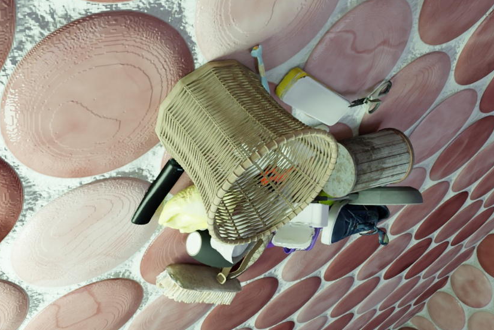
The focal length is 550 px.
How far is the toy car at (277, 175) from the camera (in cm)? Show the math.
Opposite edges: (255, 181), (294, 167)
Physical size across the view ≈ 8.6 cm
Size in pixels = sqrt((294 - 255)^2 + (181 - 167)^2) = 41 px
Distance = focal length * physical size / size in pixels = 550 * 8.6 / 41 = 115.4 cm
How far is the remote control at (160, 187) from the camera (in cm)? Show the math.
Opposite edges: (177, 162), (134, 224)
Physical size across the view ≈ 13.1 cm
Size in pixels = sqrt((177 - 134)^2 + (224 - 162)^2) = 75 px
Distance = focal length * physical size / size in pixels = 550 * 13.1 / 75 = 96.1 cm
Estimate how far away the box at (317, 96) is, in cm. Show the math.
Opposite edges: (282, 78), (342, 117)
Physical size across the view ≈ 13.2 cm
Size in pixels = sqrt((342 - 282)^2 + (117 - 78)^2) = 72 px
Distance = focal length * physical size / size in pixels = 550 * 13.2 / 72 = 100.8 cm
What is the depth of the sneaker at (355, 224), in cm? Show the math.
Opposite edges: (321, 231), (386, 231)
Physical size across the view ≈ 16.7 cm
Size in pixels = 386 - 321 = 65 px
Distance = focal length * physical size / size in pixels = 550 * 16.7 / 65 = 141.3 cm
